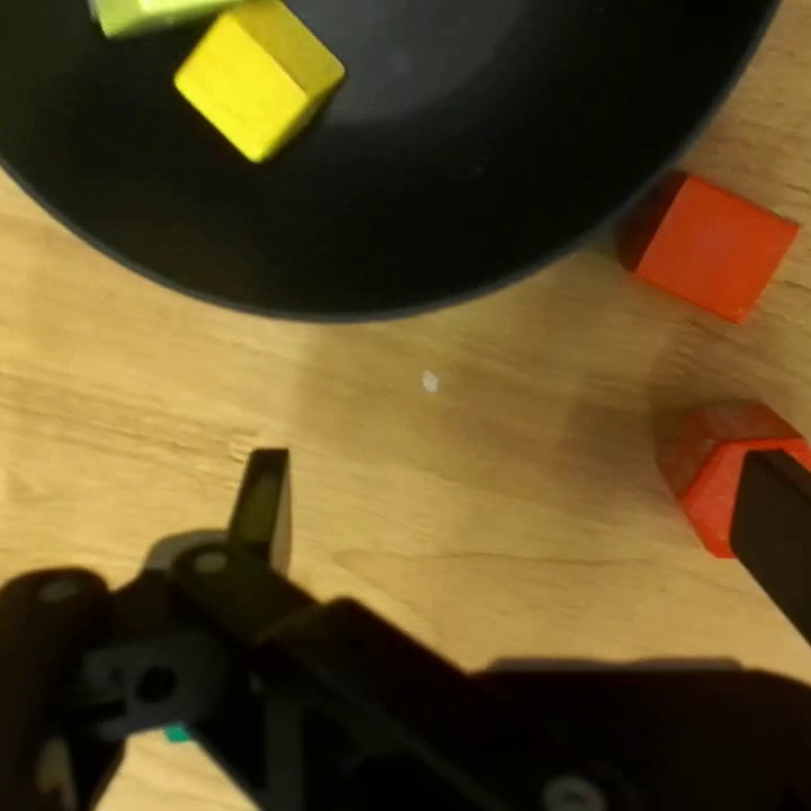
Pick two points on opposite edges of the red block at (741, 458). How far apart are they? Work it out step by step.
Real size ≈ 3.6 cm
Endpoints: (683, 510), (785, 421)
Size in the image = √((785 − 683)² + (510 − 421)²) = 135 px
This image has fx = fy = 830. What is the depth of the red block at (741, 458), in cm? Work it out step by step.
Distance from the camera = focal length × real size / size in the image = 830 × 3.6 / 135 = 22.1 cm
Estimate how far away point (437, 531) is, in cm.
25.9
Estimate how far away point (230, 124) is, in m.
0.20
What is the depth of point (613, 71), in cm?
19.4
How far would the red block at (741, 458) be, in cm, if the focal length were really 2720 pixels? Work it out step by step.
Distance from the camera = focal length × real size / size in the image = 2720 × 3.6 / 135 = 72.5 cm
